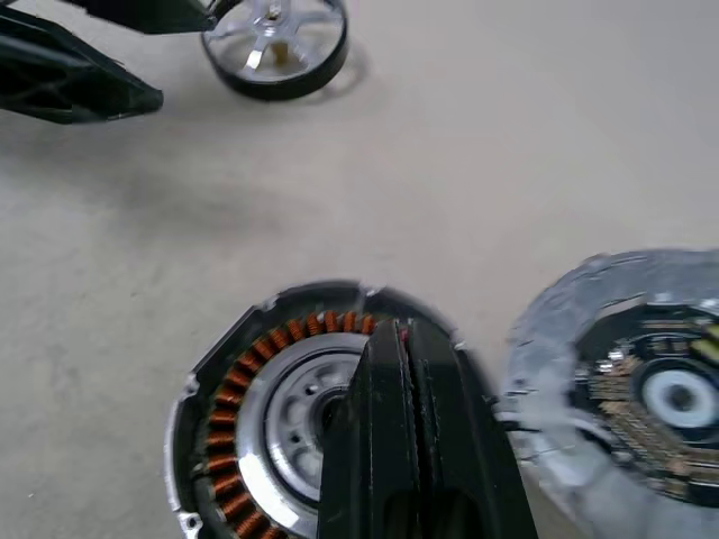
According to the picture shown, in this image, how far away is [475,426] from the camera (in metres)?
0.067

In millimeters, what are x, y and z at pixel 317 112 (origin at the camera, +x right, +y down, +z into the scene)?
(-20, -84, 238)

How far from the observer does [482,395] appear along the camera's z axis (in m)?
0.075

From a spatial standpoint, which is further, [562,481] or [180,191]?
[180,191]

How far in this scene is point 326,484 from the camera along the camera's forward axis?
6.2 cm

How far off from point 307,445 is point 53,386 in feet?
0.287

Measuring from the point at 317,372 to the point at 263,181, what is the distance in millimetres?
110

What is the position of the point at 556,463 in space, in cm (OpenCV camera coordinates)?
(5.2, 5.0, 11.2)

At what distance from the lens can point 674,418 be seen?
11.3 centimetres

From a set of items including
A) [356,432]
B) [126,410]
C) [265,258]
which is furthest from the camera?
[265,258]

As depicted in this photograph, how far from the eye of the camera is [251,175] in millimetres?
206

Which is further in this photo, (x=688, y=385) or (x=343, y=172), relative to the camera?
(x=343, y=172)

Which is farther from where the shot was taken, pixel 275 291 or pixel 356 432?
pixel 275 291

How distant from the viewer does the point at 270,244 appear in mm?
182

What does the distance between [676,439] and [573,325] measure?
38 millimetres

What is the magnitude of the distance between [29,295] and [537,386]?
0.565 feet

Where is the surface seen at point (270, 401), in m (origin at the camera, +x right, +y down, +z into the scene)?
(-0.023, 0.036, 0.120)

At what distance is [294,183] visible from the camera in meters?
0.205

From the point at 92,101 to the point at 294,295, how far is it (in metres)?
0.081

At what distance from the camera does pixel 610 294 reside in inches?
5.23

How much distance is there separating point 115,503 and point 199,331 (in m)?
0.056

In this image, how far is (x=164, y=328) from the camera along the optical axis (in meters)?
0.155

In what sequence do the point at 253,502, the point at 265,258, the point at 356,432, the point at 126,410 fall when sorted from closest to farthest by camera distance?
1. the point at 356,432
2. the point at 253,502
3. the point at 126,410
4. the point at 265,258
